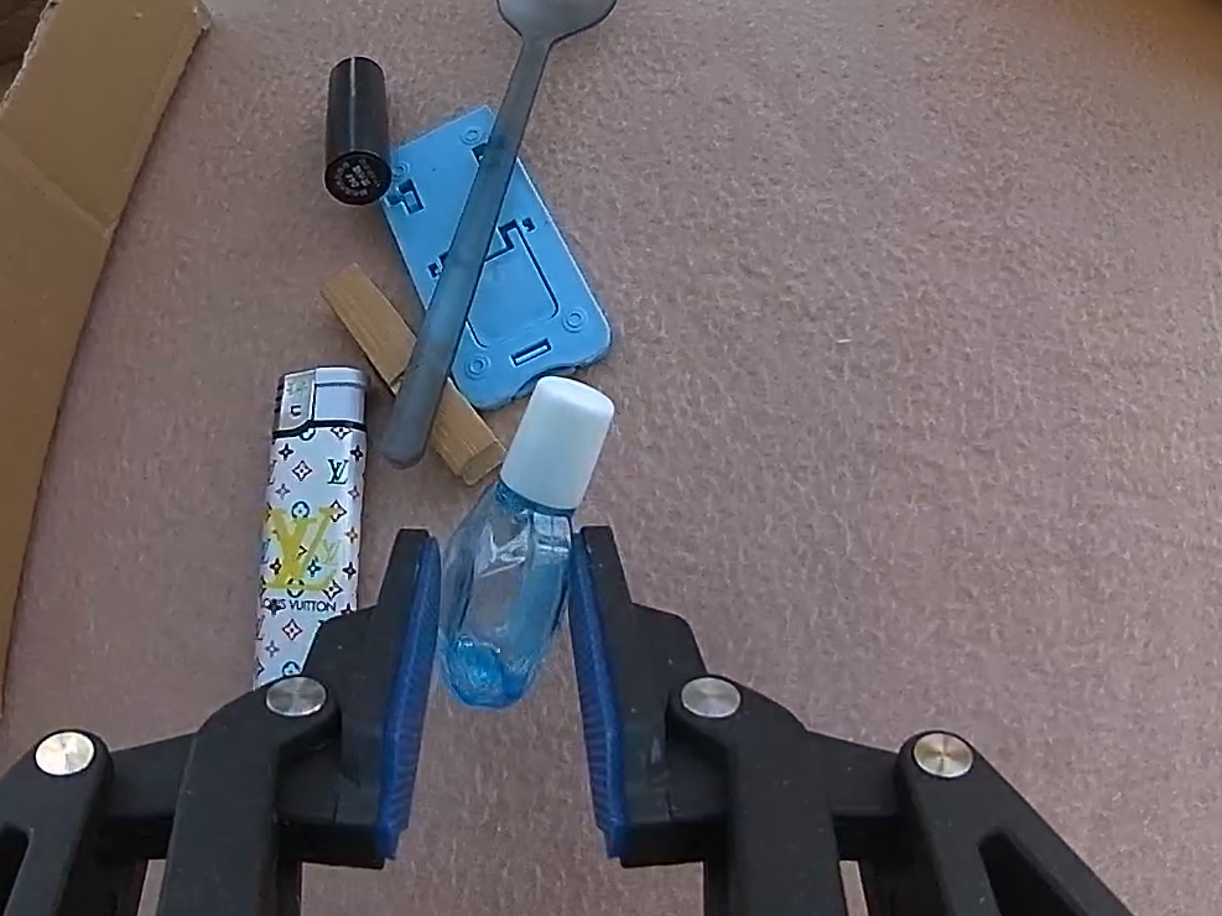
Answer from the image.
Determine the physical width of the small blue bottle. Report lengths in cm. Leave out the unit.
1.8
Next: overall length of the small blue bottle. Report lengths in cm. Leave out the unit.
5.4
